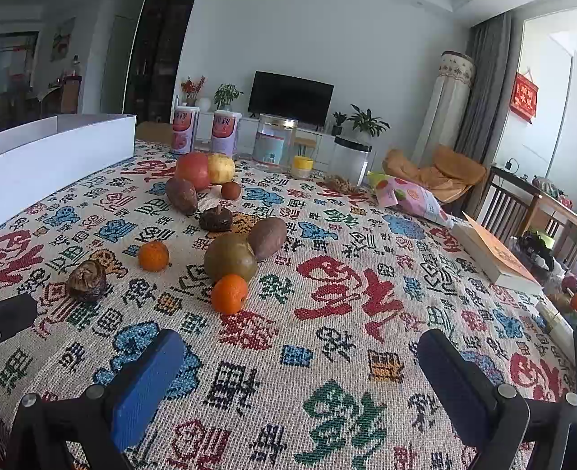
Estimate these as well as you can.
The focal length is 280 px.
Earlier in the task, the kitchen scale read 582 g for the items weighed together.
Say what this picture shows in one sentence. It shows a gripper over a patterned tablecloth with assorted round produce, containers and a book on it, in a home living room.
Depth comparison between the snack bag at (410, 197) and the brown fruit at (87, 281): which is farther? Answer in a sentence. The snack bag is further.
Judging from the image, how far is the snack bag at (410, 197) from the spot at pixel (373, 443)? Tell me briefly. roughly 19.9 inches
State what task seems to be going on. The gripper seems to be getting ready to pick up or sort the fruit-like items on the table.
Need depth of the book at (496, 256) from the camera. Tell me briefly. About 14.9 inches.
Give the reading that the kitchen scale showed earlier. The kitchen scale read 582 g.
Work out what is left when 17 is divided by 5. A remainder of 2
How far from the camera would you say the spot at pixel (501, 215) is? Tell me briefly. Maybe 66.8 inches.
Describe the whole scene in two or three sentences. A table covered with a cloth patterned in colourful characters holds a loose group of fruit-like items, with canisters, a jar and a colourful bag further back. Two dark gripper fingers reach in from the bottom of the view. Behind the table is a living room with a television, potted plants, a brown chair and grey curtains.
